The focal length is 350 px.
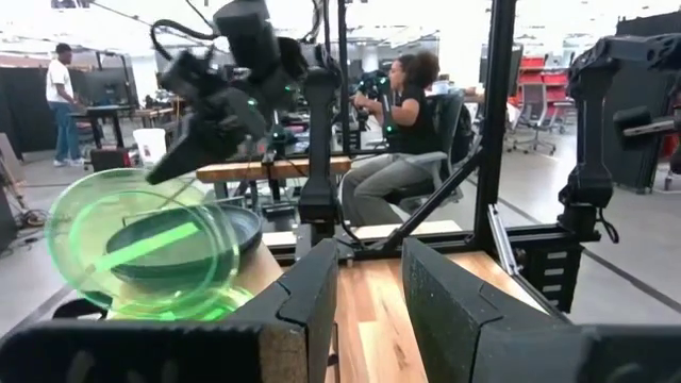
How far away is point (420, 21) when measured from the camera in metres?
4.67

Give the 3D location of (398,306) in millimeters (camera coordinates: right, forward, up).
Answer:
(97, 599, -196)

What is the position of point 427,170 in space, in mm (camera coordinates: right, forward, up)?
(468, 1914, 131)

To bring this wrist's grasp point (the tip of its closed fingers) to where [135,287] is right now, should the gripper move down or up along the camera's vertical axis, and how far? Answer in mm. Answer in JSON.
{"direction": "down", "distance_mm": 81}

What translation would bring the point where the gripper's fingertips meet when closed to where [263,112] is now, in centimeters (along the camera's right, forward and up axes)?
(-10.7, 31.1, 12.0)

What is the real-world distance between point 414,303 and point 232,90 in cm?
30.0

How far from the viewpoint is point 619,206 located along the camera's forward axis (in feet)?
10.42

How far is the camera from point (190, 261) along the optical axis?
377 mm

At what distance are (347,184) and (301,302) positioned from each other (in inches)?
75.25

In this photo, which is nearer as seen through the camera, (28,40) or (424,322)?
(424,322)

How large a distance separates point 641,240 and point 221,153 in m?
3.21

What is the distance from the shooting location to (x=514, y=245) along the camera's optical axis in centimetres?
77.4

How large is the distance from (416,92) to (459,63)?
339.9 centimetres

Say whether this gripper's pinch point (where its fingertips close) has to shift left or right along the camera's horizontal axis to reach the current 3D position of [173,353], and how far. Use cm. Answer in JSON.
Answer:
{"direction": "left", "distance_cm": 2.7}

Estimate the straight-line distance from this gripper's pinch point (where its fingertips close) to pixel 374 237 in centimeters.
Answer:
72.0

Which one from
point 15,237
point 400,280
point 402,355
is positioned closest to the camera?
point 402,355

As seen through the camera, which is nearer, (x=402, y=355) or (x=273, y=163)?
(x=402, y=355)

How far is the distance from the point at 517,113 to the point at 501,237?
5.01m

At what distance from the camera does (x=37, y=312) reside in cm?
198.8

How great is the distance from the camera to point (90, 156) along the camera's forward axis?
457.2 centimetres

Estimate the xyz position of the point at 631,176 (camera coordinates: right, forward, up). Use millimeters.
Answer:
(2942, 3469, 187)

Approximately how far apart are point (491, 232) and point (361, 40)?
4.48 m

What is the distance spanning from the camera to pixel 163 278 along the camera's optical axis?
1.220 feet

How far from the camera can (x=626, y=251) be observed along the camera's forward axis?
2404 mm

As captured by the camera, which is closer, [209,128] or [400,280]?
[209,128]

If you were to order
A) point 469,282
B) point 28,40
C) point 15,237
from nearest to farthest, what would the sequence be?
point 469,282 < point 15,237 < point 28,40

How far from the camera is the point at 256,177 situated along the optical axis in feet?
5.60
